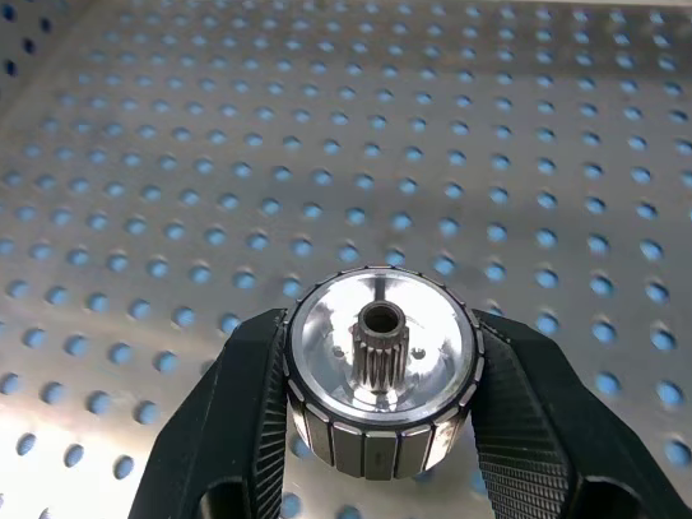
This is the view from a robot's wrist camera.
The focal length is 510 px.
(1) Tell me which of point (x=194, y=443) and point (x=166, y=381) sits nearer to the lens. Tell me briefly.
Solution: Point (x=194, y=443) is in front.
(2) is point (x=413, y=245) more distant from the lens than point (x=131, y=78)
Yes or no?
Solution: no
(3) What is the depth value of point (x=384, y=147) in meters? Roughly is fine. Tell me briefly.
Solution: Approximately 0.21 m.
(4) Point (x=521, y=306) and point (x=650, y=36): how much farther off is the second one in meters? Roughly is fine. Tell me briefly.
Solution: Roughly 0.07 m.
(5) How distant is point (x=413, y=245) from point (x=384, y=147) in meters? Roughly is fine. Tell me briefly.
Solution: That's roughly 0.05 m.
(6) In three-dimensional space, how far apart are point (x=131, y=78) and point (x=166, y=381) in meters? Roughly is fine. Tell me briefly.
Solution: Estimated: 0.16 m.
